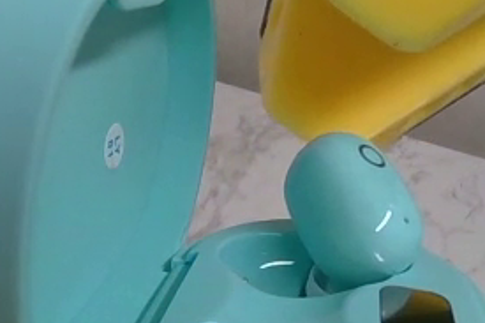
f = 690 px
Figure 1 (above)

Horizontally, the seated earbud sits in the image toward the right.
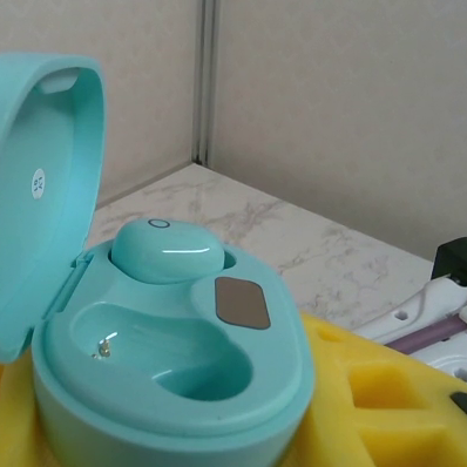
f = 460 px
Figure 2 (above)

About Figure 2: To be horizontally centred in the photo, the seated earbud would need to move right.
